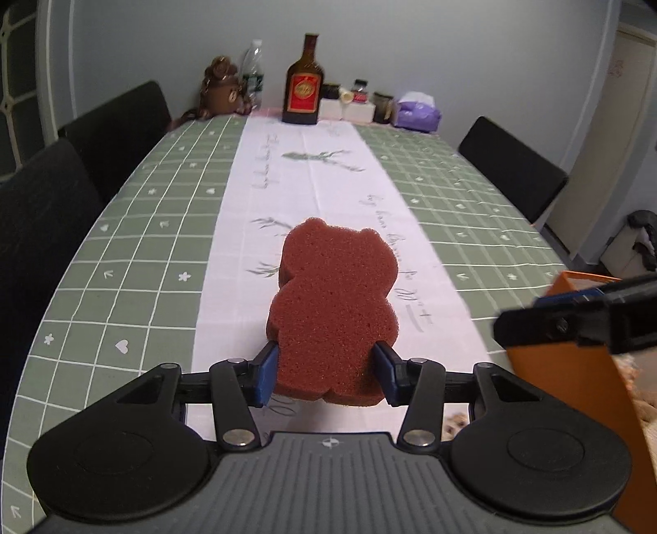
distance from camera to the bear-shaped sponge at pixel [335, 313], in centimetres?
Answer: 15.7
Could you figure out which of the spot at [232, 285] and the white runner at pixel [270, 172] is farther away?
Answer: white runner at pixel [270, 172]
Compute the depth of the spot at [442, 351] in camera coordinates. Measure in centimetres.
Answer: 28.9
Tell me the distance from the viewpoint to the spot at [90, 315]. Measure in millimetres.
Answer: 247
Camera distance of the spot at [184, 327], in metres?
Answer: 0.264
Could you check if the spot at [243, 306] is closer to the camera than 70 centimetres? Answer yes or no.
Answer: yes
